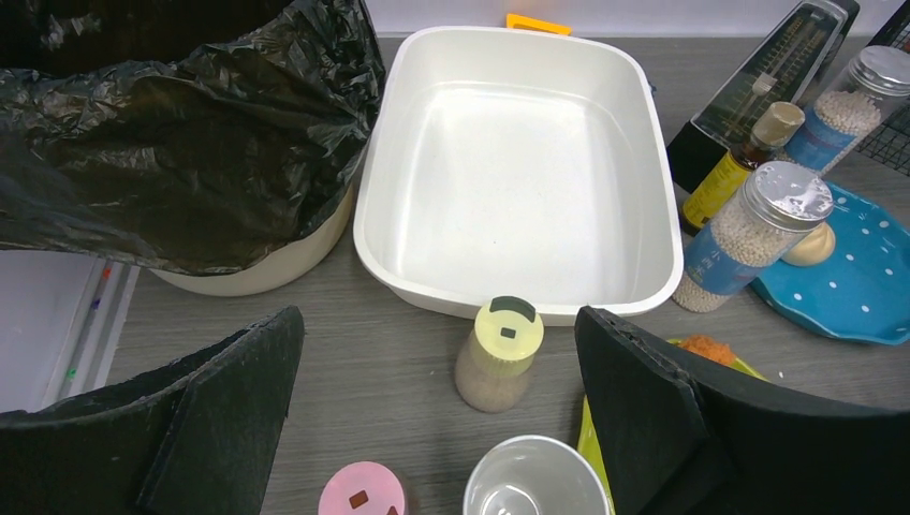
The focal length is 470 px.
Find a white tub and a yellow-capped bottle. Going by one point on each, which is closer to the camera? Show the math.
White tub: at (516, 204), depth: about 49.7 cm
Yellow-capped bottle: at (781, 118), depth: about 37.0 cm
Comparison: 37.0 < 49.7
Closer to the camera: yellow-capped bottle
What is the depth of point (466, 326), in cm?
42.2
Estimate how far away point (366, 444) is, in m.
0.36
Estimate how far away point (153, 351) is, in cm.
39.3
